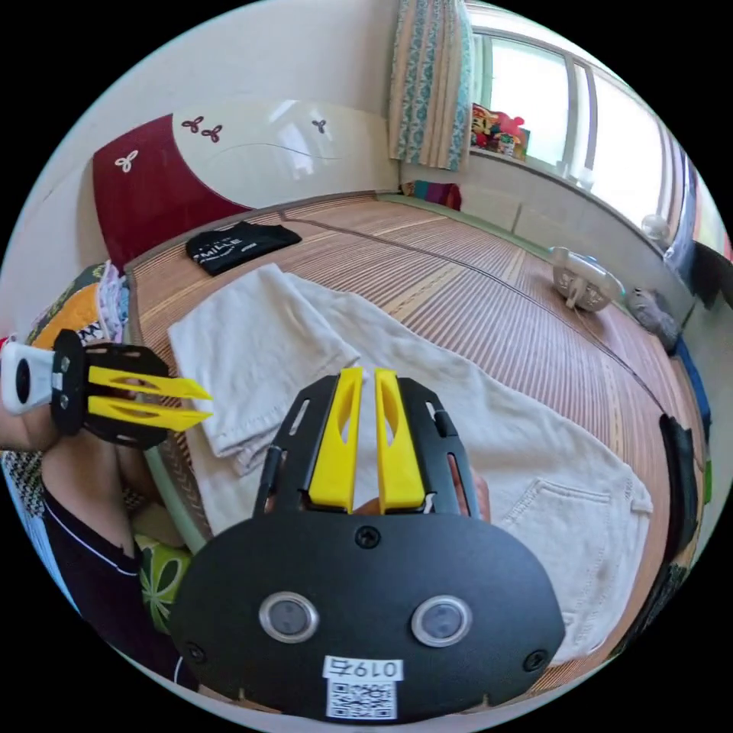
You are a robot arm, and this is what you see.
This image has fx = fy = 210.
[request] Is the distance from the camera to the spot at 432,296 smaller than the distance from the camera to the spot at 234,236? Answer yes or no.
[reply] Yes.
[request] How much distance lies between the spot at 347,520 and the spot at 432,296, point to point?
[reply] 20.2 inches.
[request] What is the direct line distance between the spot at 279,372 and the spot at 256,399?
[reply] 1.9 inches.
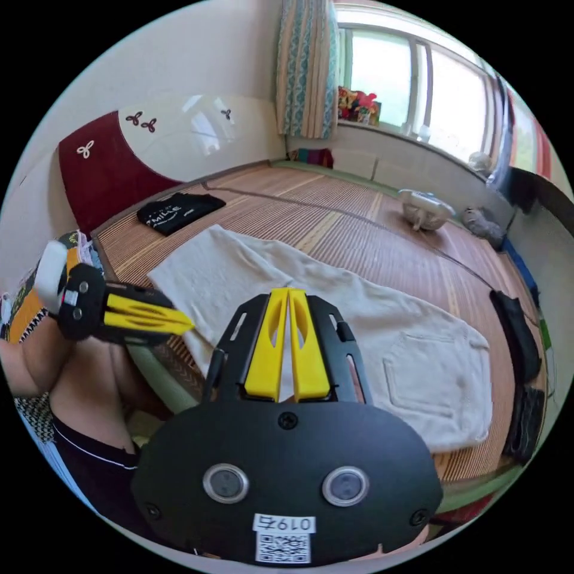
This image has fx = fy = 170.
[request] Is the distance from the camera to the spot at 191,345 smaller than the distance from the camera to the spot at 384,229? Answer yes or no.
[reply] Yes.
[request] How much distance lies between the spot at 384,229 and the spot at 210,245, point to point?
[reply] 29.8 inches.
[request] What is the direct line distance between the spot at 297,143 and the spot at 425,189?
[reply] 66.9 inches.
